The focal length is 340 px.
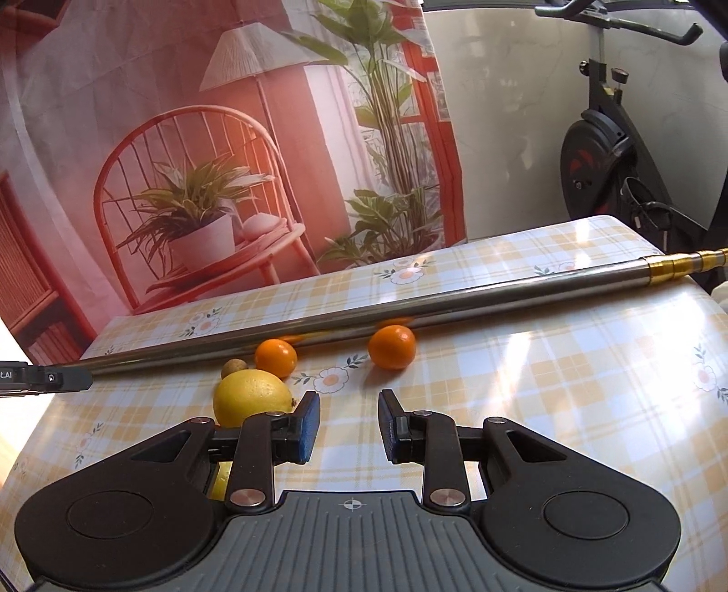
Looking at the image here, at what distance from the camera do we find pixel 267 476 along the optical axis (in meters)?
0.066

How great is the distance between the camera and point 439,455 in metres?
0.074

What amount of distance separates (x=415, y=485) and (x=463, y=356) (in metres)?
0.116

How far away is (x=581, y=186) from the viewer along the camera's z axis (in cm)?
90.6

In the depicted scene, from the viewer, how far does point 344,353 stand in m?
0.313

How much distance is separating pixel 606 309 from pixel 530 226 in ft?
4.036

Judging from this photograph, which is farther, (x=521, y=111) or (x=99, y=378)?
(x=521, y=111)

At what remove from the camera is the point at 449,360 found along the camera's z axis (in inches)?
10.60

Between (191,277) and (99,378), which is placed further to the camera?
(191,277)

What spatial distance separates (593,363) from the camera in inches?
8.43

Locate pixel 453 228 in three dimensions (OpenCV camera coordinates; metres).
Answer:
(0.318, -0.275, 0.974)

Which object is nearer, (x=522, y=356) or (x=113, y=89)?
(x=522, y=356)

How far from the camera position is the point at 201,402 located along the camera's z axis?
31.1 cm

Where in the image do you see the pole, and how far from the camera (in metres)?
(408, 304), 0.297 metres

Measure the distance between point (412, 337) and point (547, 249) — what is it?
0.231m

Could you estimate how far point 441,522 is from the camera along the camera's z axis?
0.166 ft

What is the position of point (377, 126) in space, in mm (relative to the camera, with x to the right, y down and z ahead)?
(68, -459, 718)

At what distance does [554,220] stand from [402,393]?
1.391 m

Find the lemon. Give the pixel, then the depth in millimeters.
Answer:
[250, 396], 233 millimeters
